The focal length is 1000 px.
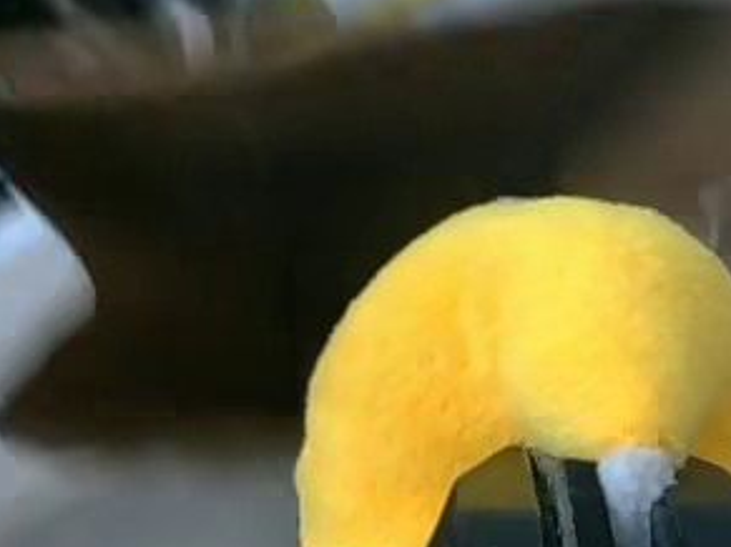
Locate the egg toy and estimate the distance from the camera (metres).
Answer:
[523, 365], 0.094 metres

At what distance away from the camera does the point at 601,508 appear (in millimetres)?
76

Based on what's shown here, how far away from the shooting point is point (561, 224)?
4.04 inches

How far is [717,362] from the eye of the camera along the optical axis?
92 millimetres

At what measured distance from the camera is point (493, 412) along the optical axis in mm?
95

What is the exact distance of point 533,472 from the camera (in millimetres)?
85

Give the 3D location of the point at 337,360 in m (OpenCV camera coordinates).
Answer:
(-0.003, 0.009, 0.107)

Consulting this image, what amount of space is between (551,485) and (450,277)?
2.8 centimetres

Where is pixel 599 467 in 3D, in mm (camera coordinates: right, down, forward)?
(20, 17, 82)

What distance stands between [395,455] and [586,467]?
22 millimetres

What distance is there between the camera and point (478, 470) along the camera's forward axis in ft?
0.282

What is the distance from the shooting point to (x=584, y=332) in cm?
9.2

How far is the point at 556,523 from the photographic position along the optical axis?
7.5 cm
